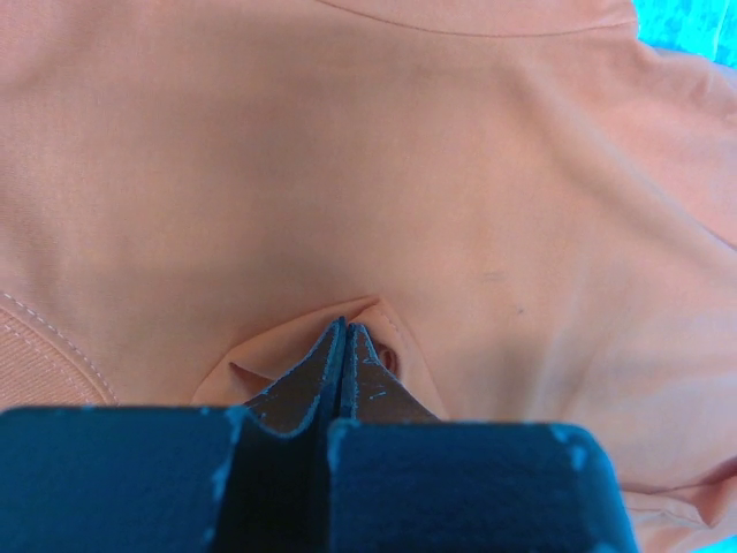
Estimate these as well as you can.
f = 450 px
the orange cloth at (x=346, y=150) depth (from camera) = 145 millimetres.
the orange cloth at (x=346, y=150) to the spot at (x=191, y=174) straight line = 48 millimetres.
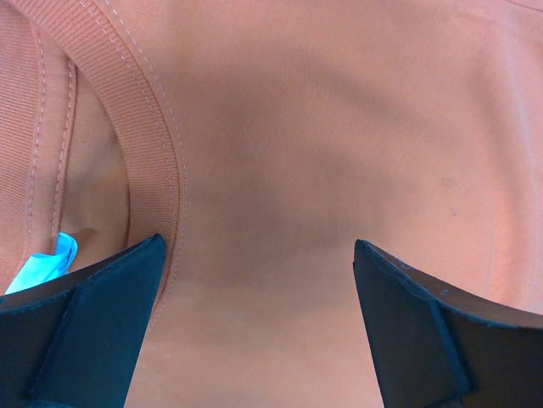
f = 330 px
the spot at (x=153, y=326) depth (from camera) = 168 millimetres.
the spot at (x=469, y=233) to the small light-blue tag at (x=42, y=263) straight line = 228 millimetres.
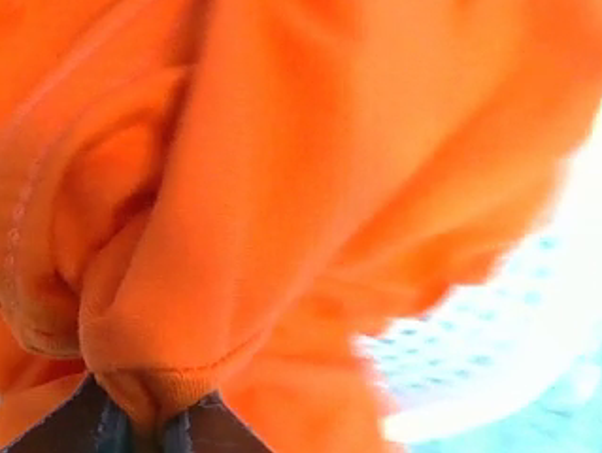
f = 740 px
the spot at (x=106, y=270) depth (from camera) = 124 millimetres.
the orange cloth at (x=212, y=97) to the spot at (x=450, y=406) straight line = 187 millimetres.
